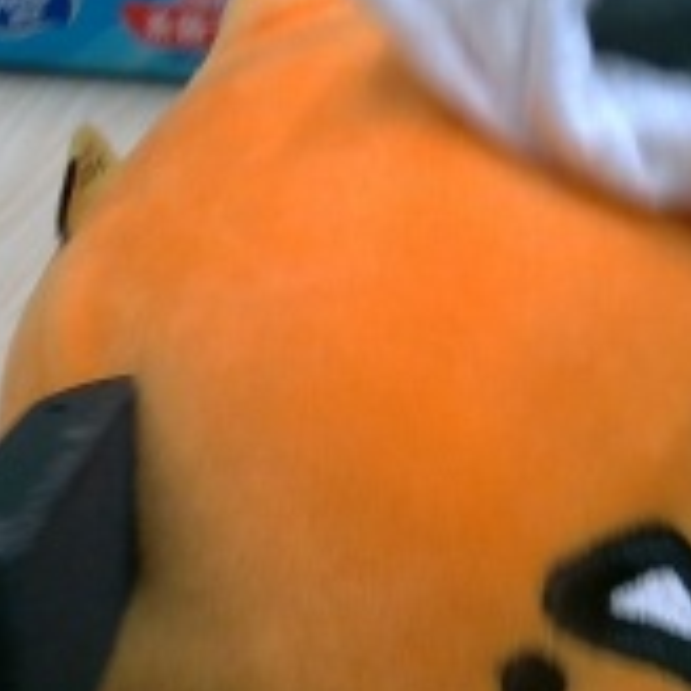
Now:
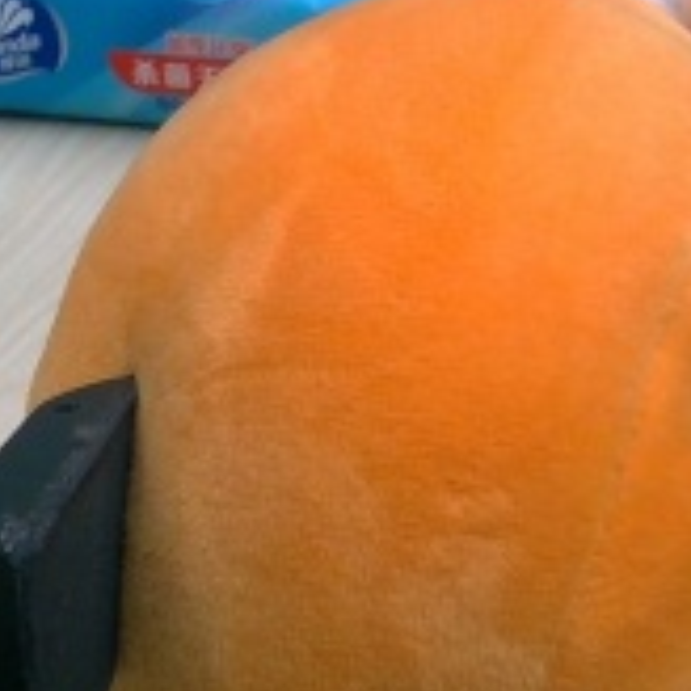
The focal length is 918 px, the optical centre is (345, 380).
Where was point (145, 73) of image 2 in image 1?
[159, 26]
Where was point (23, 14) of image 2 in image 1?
out of view
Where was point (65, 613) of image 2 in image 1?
on the gripper
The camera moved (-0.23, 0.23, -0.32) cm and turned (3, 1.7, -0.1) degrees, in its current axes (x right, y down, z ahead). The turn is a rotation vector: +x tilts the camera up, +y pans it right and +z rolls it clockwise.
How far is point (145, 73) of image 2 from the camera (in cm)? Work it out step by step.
Match in image 1: (159, 26)
Lens distortion: small
With the camera's turn undone = (159, 26) rotated by (-3, -1.7, 0.1) degrees = (135, 78)
Parallax in x = 135 - 145 = -10 px
Pixels from centre = 135 - 345 = -210 px
Depth = (focal length * move right - pixels from centre * move ahead) / parallax = (918 * (-0.23) - (-210) * (-0.32)) / (-10) = (-211.14 - 67.2) / (-10) = -278.34 / (-10) = 27.8 cm
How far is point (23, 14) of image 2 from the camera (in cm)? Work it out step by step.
Match in image 1: out of view, so can't triangulate
Depth ≈ 26.8 cm
